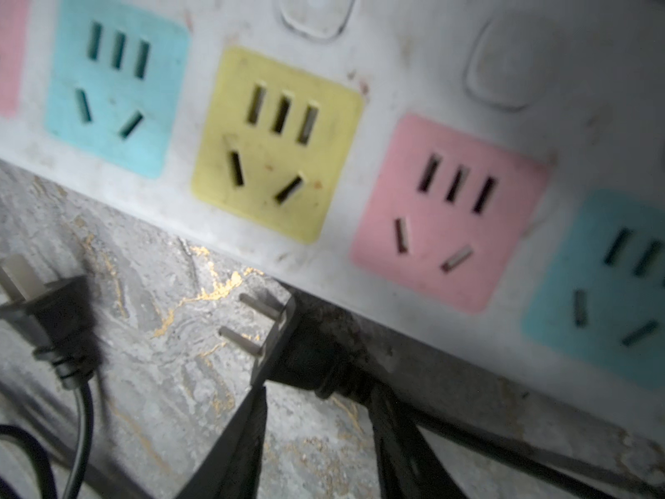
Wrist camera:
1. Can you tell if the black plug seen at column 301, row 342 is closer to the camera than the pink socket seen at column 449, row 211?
no
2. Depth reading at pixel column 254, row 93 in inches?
2.4 inches
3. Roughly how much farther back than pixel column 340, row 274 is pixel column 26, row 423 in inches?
2.2 inches
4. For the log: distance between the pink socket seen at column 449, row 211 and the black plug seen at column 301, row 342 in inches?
2.3 inches
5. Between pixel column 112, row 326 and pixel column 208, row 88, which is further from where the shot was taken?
pixel column 112, row 326
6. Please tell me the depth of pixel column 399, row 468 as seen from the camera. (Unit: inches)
2.8 inches
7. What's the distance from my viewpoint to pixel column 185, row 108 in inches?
2.5 inches
